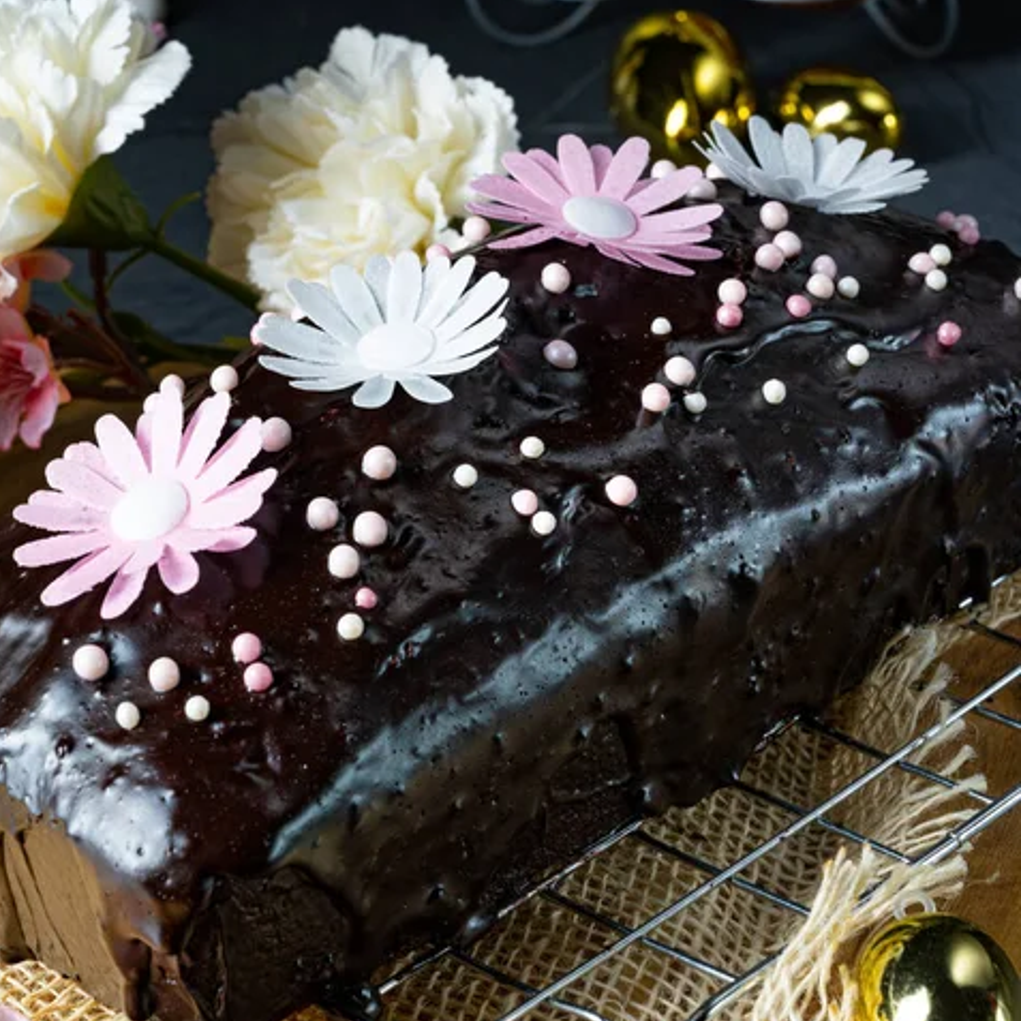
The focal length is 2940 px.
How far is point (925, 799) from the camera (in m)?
0.554
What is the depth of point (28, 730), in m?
0.510
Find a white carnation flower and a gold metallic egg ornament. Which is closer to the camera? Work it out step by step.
White carnation flower: at (16, 120), depth ≈ 60.5 cm
Gold metallic egg ornament: at (679, 82), depth ≈ 81.2 cm
Comparison: 60.5 < 81.2
Closer to the camera: white carnation flower
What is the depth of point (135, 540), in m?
0.521
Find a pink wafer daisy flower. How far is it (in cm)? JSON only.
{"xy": [146, 501], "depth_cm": 52.4}
